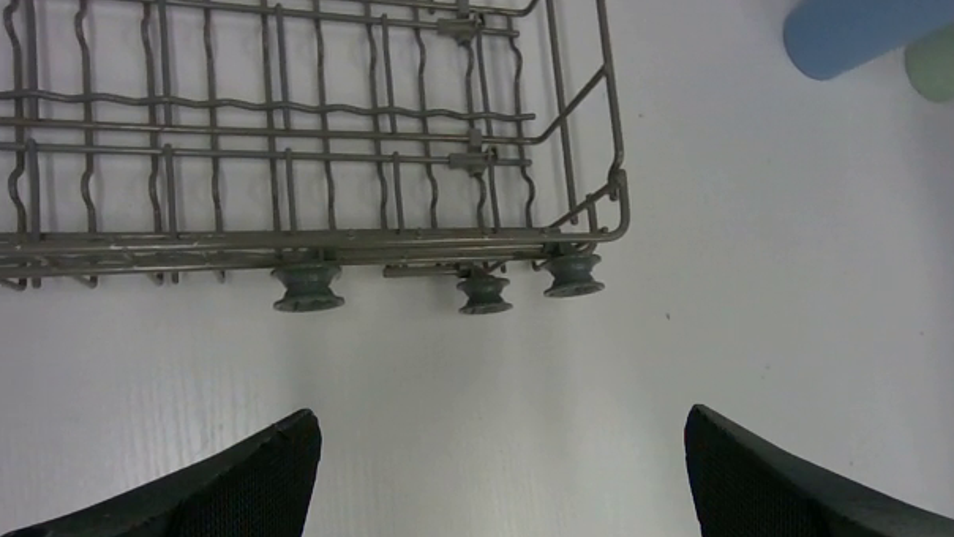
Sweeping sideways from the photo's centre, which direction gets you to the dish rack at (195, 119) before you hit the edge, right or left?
left
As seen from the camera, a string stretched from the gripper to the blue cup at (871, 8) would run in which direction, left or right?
right
